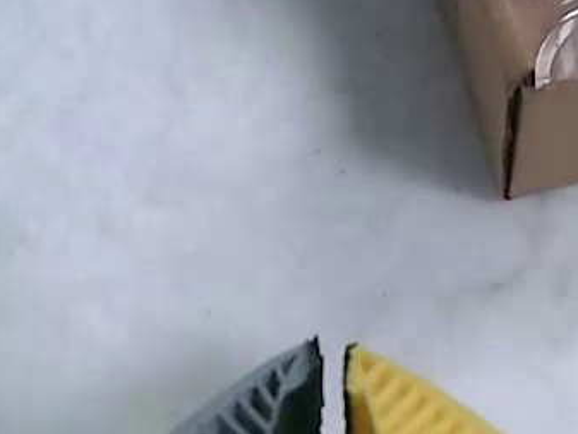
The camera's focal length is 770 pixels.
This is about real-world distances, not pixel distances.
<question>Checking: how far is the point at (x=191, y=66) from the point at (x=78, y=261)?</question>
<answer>0.058 m.</answer>
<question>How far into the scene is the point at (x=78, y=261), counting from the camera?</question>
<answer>0.194 m.</answer>
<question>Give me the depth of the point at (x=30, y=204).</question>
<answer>0.204 m.</answer>
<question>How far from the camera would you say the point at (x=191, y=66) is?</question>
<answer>0.208 m.</answer>
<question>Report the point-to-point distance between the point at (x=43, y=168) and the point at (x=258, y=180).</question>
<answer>0.057 m.</answer>
